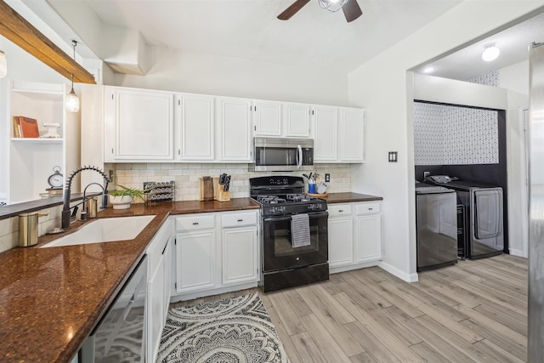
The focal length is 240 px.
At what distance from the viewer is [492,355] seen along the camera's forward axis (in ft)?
5.31

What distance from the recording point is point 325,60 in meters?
3.22

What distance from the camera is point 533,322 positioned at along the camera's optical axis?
4.46 feet

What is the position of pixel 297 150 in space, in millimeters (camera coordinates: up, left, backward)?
(383, -325, -2951)

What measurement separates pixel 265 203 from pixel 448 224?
2.45 m

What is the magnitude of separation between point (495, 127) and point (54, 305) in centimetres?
519

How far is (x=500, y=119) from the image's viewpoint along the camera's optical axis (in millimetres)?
3594

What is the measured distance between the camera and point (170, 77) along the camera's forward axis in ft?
9.39

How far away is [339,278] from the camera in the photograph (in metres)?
2.80

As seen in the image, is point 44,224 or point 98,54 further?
point 98,54

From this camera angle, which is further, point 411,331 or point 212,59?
point 212,59

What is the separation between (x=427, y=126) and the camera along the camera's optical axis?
151 inches

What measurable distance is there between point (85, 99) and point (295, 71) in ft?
8.32

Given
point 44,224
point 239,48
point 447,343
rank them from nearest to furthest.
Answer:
point 44,224 → point 447,343 → point 239,48

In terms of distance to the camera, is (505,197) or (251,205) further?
(505,197)

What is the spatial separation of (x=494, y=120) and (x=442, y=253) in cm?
233

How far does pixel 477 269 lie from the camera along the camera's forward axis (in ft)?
9.89

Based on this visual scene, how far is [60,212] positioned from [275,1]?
2351 mm

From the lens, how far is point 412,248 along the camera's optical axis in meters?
2.70

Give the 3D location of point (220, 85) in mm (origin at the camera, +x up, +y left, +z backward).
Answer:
(1243, 666, -3049)

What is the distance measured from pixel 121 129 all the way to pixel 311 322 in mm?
2564

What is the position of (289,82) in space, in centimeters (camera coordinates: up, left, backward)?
(142, -25, -336)

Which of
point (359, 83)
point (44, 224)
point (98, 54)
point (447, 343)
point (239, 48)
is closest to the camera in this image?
point (44, 224)
